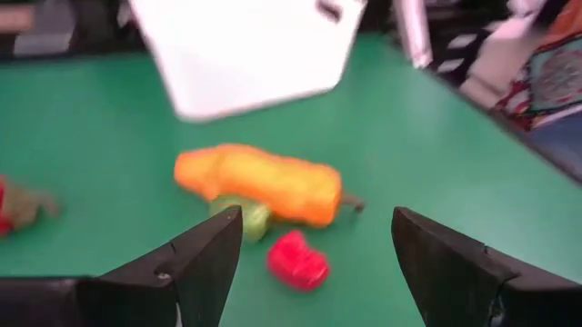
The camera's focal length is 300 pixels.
[request] What depth would a depth sensor at the camera report for the orange carrot at (x=259, y=183)? In m, please.
[reply] 0.187
[request] Quick check: how far is the surface at (x=408, y=146) from the surface at (x=52, y=87)? In m, please.
[reply] 0.360
[request] Give me the range from the camera to the surface at (x=52, y=87). In m, please.
[reply] 0.299
[request] How much further from the camera does the surface at (x=138, y=92) appear to be than the surface at (x=41, y=134)? In m, please.
[reply] 0.054
[request] Depth to the surface at (x=408, y=146), please. In m, please.
[reply] 0.266
[request] Between the orange carrot at (x=259, y=183) and the surface at (x=41, y=134), how far is it? In m, please.
[reply] 0.206
